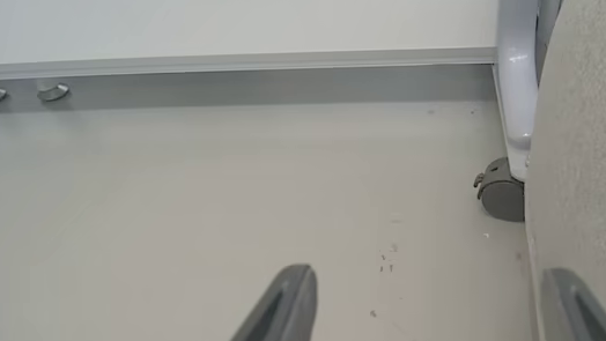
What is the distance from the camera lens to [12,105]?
842mm

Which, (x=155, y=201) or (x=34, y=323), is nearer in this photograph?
(x=34, y=323)

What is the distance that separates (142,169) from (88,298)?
178mm

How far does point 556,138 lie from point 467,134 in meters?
0.35

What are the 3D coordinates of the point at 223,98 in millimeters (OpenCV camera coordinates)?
(-97, -89, 766)

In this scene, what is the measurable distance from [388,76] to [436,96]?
0.258 ft

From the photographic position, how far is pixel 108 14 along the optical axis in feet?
2.24

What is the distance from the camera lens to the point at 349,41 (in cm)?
65.1

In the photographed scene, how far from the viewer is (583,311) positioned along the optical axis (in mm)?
86

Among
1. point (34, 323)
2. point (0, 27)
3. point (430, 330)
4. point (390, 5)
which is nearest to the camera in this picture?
point (430, 330)

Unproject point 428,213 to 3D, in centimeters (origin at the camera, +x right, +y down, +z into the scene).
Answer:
(12.4, 4.2, 55.1)

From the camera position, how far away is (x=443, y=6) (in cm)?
60.6

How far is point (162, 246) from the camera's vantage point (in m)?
0.58

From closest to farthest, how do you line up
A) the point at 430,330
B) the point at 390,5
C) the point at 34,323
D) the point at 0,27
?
the point at 430,330
the point at 34,323
the point at 390,5
the point at 0,27

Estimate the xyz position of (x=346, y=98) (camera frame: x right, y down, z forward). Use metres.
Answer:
(0.056, -0.088, 0.721)

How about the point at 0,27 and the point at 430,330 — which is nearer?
the point at 430,330

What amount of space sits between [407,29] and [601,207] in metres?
0.46

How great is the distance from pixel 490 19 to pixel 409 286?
30.9 centimetres

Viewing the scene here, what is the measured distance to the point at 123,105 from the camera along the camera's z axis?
2.602ft

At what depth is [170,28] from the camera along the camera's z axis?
68.2cm

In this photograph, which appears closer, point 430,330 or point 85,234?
point 430,330

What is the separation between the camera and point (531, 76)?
1.849 ft

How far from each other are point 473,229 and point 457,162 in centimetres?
9.9
